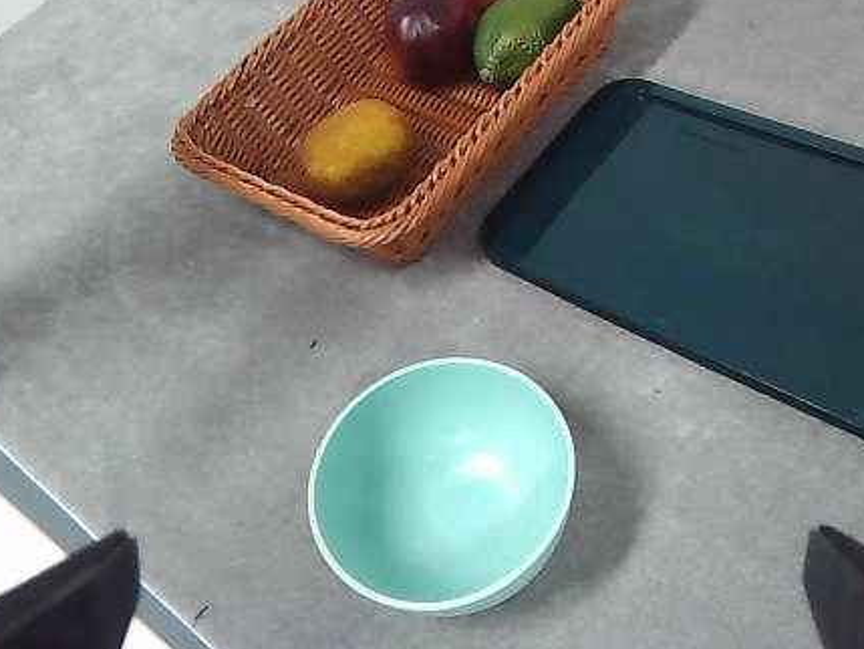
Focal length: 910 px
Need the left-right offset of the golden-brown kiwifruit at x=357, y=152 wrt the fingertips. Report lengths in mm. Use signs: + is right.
-66
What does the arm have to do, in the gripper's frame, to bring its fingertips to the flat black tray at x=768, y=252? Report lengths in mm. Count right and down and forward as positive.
[+158, +60, +364]
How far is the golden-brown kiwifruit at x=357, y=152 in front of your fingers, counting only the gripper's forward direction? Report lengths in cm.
43.1
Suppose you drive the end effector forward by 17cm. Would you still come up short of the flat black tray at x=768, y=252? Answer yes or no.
Yes
